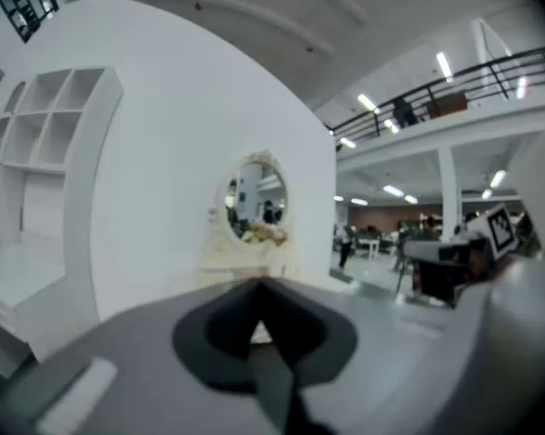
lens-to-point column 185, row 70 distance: 72.0 centimeters
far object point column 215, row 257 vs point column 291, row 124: point column 291, row 124
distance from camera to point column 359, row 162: 318.4 centimeters
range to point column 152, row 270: 73.7 centimeters
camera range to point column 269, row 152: 99.8 centimeters
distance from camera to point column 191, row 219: 84.5 centimeters
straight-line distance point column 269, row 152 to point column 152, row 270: 107.8 centimeters
